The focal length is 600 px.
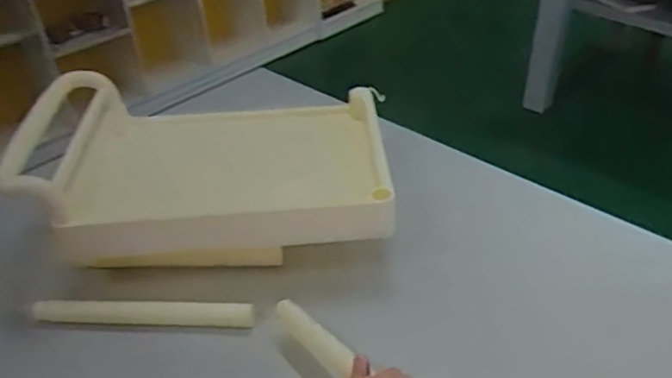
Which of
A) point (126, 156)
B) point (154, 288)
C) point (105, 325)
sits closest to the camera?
point (105, 325)

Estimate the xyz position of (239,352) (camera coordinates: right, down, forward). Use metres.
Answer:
(-0.136, 0.229, 0.845)

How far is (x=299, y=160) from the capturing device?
1094 mm

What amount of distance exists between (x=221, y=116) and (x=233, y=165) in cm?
9.1

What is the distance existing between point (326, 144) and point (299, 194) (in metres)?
0.11

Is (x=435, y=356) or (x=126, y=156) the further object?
(x=435, y=356)

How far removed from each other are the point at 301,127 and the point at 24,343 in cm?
55.3

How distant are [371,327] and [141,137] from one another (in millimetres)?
620

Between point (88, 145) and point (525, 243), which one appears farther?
point (525, 243)

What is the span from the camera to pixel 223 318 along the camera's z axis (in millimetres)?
840

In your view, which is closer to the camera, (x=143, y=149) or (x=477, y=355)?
(x=143, y=149)

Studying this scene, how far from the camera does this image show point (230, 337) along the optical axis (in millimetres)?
844

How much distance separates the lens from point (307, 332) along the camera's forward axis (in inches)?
32.13

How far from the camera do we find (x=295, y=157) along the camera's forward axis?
1093 millimetres

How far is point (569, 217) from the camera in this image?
113.5 centimetres

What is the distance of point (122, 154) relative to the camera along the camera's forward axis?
1.07 metres

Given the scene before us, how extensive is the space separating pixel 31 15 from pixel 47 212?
2.02 m

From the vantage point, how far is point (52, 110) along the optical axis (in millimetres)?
995

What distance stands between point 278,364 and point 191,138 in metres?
0.46

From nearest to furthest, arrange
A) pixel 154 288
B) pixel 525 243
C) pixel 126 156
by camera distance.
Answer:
pixel 154 288 → pixel 126 156 → pixel 525 243

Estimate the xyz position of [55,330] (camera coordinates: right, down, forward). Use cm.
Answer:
(-39.9, 20.0, 85.9)

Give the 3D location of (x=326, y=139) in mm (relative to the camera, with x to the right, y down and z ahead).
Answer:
(-17, -91, 1107)

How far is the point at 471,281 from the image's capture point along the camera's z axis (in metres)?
1.25
